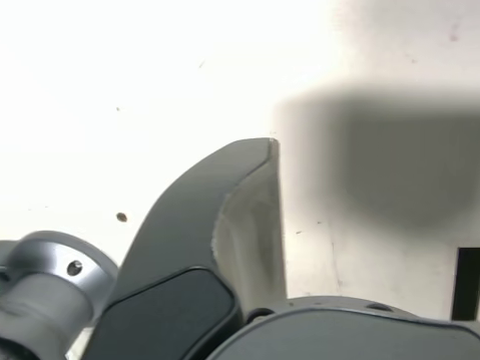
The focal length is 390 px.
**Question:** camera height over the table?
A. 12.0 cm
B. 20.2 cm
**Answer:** B

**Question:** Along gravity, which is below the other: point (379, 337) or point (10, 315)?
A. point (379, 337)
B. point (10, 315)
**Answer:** B

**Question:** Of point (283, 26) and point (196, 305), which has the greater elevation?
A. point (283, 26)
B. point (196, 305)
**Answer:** B

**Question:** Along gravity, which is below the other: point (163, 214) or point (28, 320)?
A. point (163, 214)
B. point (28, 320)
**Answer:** B

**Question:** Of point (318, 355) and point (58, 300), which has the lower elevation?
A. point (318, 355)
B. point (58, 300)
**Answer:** B

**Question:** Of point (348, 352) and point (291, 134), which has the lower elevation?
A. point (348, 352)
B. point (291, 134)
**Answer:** B

